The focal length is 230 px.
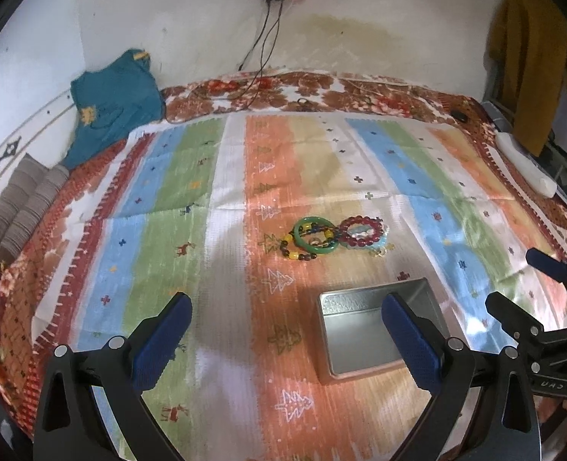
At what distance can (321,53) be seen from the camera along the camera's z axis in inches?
30.72

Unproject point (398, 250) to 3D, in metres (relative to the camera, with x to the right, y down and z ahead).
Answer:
(0.187, 0.032, 0.346)

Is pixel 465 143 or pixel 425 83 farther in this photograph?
pixel 425 83

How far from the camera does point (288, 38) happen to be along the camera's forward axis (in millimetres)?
724

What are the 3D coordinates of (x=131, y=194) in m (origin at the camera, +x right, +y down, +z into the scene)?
(-0.333, -0.079, 0.431)

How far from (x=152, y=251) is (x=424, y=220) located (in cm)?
48.7

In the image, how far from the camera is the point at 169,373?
215 millimetres

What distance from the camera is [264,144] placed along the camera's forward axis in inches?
21.32

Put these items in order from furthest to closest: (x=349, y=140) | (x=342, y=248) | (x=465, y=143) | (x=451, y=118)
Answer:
1. (x=451, y=118)
2. (x=465, y=143)
3. (x=349, y=140)
4. (x=342, y=248)

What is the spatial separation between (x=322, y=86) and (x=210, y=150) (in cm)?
56.9

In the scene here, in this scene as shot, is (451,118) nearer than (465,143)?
No

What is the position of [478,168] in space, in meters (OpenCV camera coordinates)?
(0.643, -0.205, 0.552)

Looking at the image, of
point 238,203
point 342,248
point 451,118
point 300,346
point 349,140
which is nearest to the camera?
point 300,346

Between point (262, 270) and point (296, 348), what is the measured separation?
0.117 m

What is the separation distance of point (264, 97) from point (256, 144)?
1.115 feet

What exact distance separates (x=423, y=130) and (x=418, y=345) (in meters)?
0.861

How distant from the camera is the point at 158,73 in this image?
30.24 inches

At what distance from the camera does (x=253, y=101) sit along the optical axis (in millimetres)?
727

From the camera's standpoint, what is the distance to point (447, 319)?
0.826ft

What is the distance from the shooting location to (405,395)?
19.6cm

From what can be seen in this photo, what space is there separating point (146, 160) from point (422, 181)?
69.2cm

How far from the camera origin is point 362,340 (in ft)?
0.826

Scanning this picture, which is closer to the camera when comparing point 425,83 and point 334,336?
point 334,336
